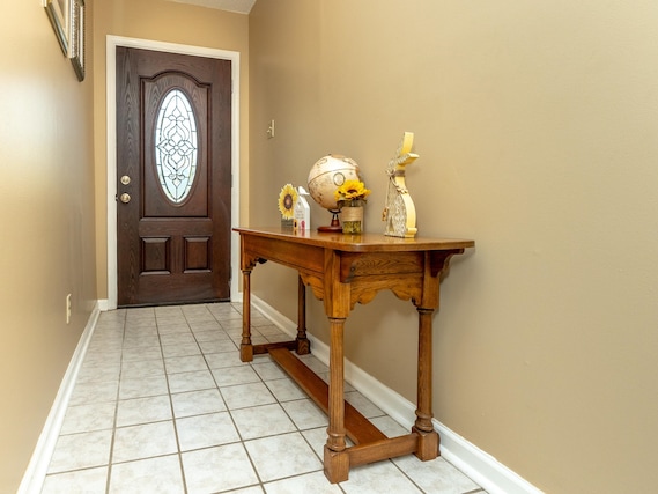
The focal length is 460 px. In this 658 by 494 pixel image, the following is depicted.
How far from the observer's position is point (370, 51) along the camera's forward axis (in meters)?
1.92

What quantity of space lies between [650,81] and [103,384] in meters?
2.25

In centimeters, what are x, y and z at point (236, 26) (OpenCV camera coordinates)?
(-79, -188, 387)

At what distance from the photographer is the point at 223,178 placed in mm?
3894

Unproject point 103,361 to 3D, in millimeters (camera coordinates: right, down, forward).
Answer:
(-1187, 603, 2387)

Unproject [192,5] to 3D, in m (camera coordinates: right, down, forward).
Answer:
(-1.12, -1.98, 3.72)

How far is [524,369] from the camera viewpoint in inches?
48.0

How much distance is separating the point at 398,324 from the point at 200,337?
1.57 meters

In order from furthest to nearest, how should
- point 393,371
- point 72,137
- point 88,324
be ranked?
point 88,324, point 72,137, point 393,371

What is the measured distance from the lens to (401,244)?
1.26 metres

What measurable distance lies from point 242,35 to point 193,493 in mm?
3634

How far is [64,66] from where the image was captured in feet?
6.86

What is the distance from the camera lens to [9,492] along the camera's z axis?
1088 millimetres

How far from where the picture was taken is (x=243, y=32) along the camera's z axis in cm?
389

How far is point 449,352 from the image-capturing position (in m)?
1.50

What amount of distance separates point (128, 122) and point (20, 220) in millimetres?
2620

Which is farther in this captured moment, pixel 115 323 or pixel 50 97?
pixel 115 323

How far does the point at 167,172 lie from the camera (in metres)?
3.73

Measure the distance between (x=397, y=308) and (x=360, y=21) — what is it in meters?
1.25

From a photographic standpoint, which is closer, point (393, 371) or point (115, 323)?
point (393, 371)

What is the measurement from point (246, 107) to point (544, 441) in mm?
3477

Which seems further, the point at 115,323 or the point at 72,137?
the point at 115,323

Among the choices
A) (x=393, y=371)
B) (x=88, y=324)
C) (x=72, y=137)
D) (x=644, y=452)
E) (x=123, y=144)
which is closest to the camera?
(x=644, y=452)
